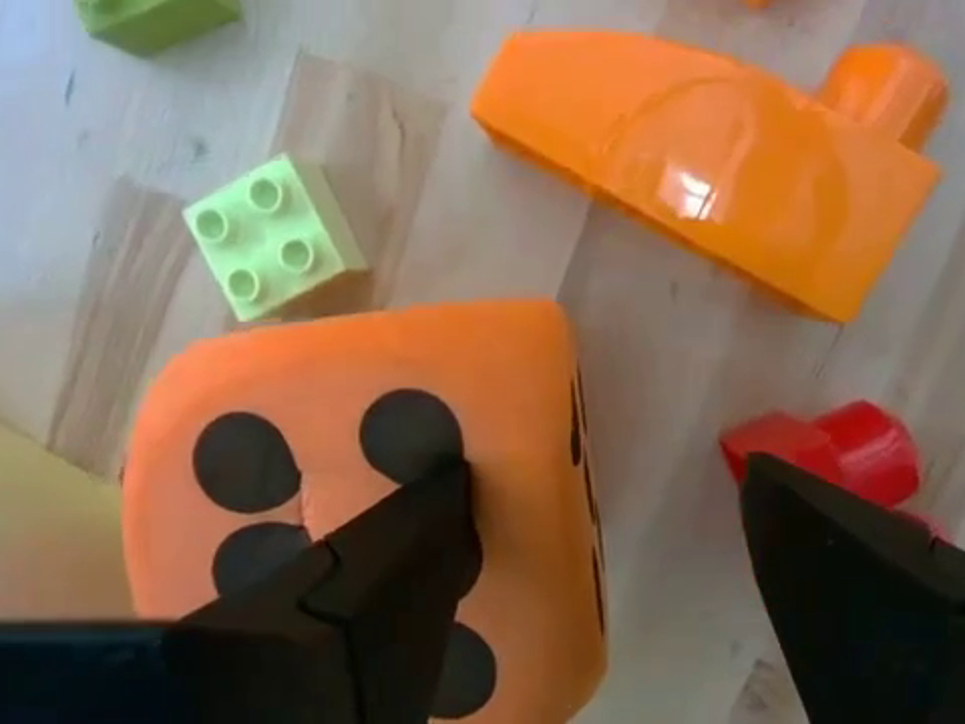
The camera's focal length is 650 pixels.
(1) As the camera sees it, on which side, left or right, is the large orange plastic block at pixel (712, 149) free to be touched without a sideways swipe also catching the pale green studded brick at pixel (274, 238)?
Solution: Right.
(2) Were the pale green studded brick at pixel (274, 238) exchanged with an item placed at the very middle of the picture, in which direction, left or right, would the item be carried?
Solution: Left.
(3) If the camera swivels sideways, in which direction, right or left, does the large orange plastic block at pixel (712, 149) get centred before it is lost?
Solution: Right.
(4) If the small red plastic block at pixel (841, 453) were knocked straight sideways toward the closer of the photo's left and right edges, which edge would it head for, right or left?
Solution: Right.
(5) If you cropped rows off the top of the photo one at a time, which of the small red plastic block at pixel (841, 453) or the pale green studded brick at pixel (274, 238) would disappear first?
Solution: The pale green studded brick.
